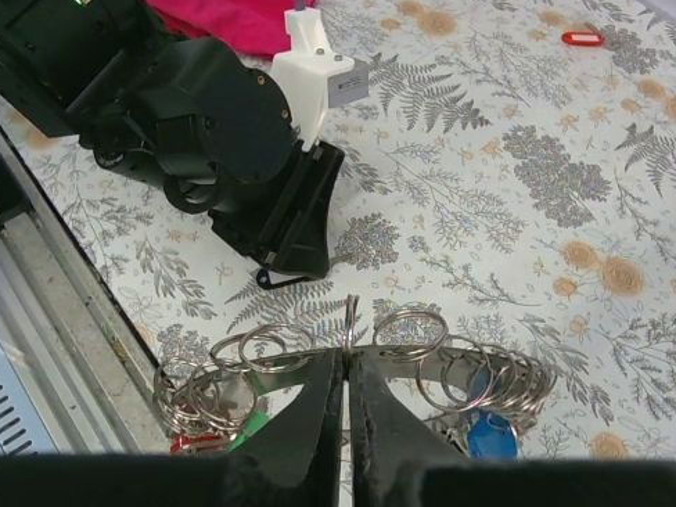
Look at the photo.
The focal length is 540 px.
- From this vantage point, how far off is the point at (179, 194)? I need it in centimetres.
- 33.2 centimetres
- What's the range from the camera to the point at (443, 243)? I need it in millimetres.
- 499 millimetres
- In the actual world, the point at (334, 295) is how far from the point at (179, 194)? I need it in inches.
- 7.2 inches
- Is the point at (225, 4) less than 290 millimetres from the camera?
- no
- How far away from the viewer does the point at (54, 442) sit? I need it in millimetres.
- 405 millimetres
